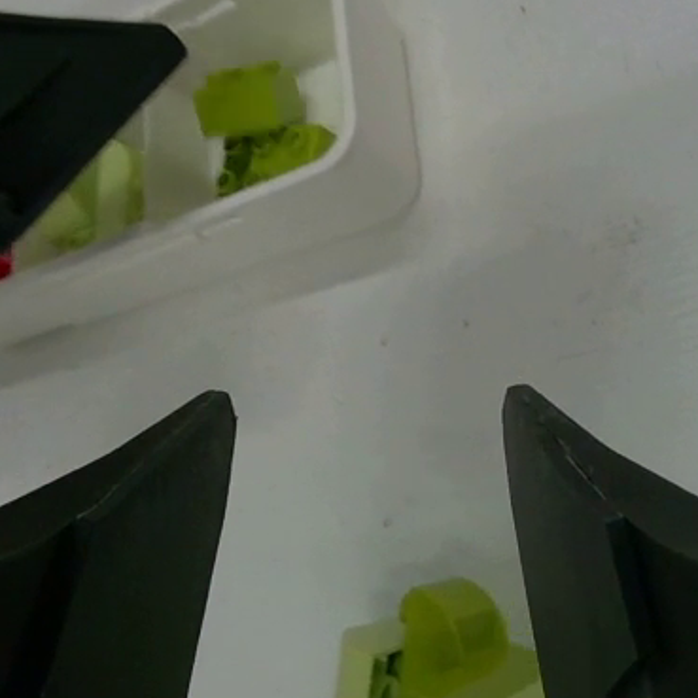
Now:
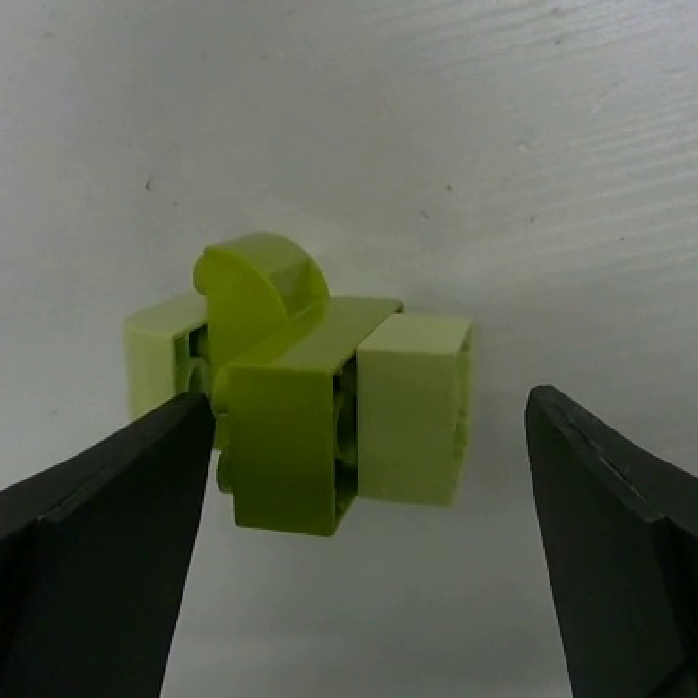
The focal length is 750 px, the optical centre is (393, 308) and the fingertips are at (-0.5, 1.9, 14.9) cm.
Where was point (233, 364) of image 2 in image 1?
[411, 692]
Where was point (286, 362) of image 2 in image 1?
out of view
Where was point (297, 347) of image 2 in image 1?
[464, 688]
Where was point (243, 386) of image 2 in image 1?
out of view
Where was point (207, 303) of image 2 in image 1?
[405, 632]
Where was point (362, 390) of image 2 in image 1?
out of view
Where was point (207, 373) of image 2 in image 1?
[396, 692]
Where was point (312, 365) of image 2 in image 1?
out of view
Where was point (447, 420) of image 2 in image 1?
out of view
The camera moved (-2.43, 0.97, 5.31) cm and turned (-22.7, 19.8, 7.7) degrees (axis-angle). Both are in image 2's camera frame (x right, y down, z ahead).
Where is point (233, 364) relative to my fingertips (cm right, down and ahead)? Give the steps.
Same point in image 1: (411, 692)
Lens distortion: small
With the camera's turn undone = (411, 692) rotated by (22.7, -19.8, -7.7) degrees = (183, 384)
Disparity in x = 183 − 233 = -50 px
Pixels from centre = 183 − 393 = -210 px
Depth = (focal length × move right − pixels from centre × move ahead) ÷ disparity = (750 × (-2.43) − (-210) × 5.31) ÷ (-50) = (-1822.5 − (-1115.1)) ÷ (-50) = -707.4 ÷ (-50) = 14.1 cm
Right of the camera = (x − centre x) × depth ÷ focal length = (233 − 393) × 14.1 ÷ 750 = -3.0 cm
Down from the camera = (y − centre y) × depth ÷ focal length = (364 − 308) × 14.1 ÷ 750 = 1.1 cm
From the fingertips = (right, down, depth) − fingertips = (-3.0, 1.1, 14.1) − (-0.5, 1.9, 14.9) = (-2.5, -0.8, -0.8) cm
Is that point where the fingertips would close? maybe
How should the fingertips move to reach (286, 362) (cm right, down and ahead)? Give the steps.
Same point in image 1: out of view, so can't triangulate
Depth ≈ 13.5 cm
Right of the camera = (x − centre x) × depth ÷ focal length = (286 − 393) × 13.5 ÷ 750 = -1.9 cm
Down from the camera = (y − centre y) × depth ÷ focal length = (362 − 308) × 13.5 ÷ 750 = 1.0 cm
From the fingertips = (right, down, depth) − fingertips = (-1.9, 1.0, 13.5) − (-0.5, 1.9, 14.9) = (-1.4, -0.9, -1.4) cm
Is that point where the fingertips would close? maybe
